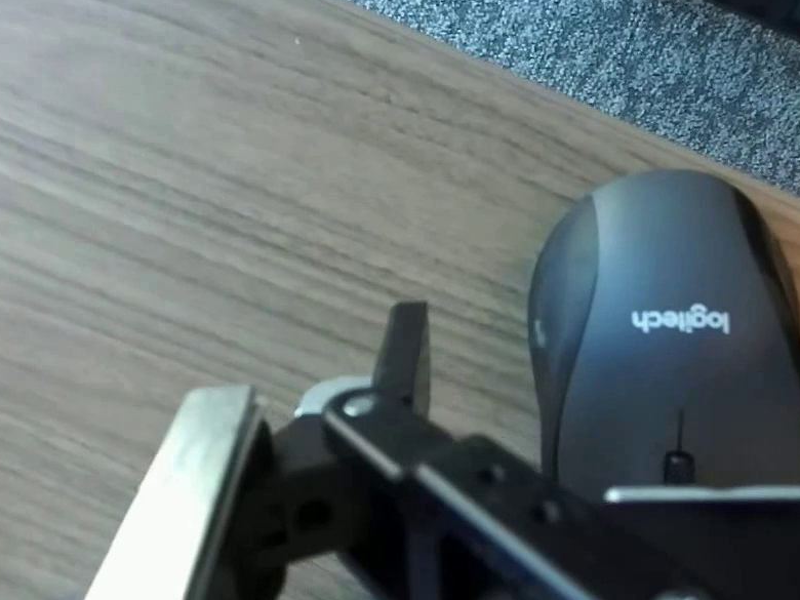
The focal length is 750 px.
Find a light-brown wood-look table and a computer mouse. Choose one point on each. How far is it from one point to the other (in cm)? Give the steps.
Light-brown wood-look table: at (204, 137), depth ≈ 20.4 cm
Computer mouse: at (676, 322), depth ≈ 17.0 cm
Gap across the image ≈ 12.9 cm
Depth gap = 20.4 − 17.0 = 3.4 cm
Straight-line distance = √(gap across the image² + depth gap²) = √(12.9² + 3.4²) = 13.3 cm
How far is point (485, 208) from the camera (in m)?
0.20
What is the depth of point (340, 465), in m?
0.11
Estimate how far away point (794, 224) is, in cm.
20.3
